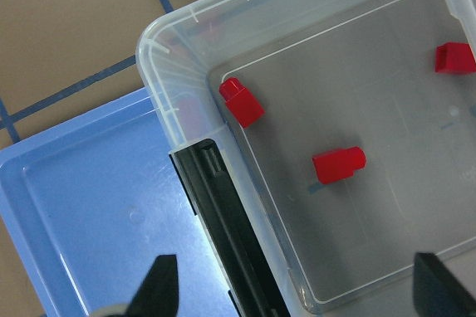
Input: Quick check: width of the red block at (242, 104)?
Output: around 3.0 cm
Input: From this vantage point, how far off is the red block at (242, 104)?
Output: around 43.6 cm
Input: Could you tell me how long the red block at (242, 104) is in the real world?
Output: around 5.7 cm
